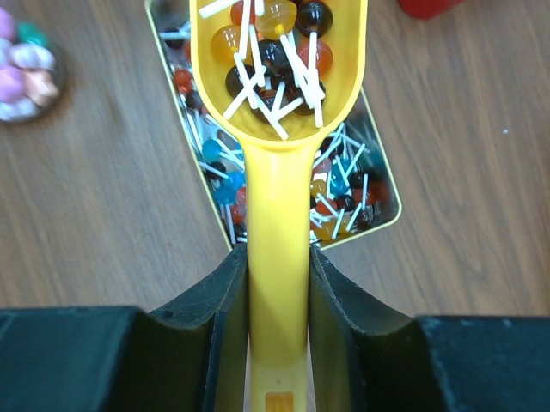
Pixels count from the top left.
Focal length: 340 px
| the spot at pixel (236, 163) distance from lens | 24.6 centimetres |
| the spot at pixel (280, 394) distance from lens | 12.3 centimetres |
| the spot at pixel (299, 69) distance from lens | 12.3 centimetres |
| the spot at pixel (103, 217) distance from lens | 24.9 centimetres |
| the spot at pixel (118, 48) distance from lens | 25.4 centimetres |
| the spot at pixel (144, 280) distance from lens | 25.0 centimetres |
